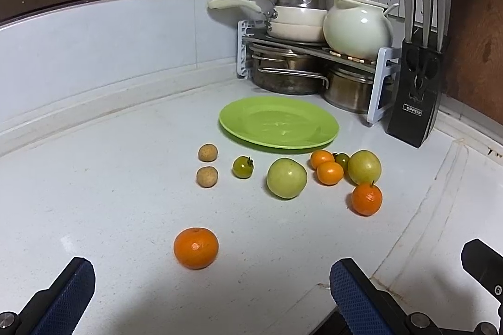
Measured from the camera, the farther of the knife block @ (420, 66) and the orange @ (196, 245) is the knife block.
The picture puts the green plate @ (278, 122) at a depth of 21 in.
The actual distance between the orange @ (196, 245) and the knife block @ (420, 66) is close to 19 in.
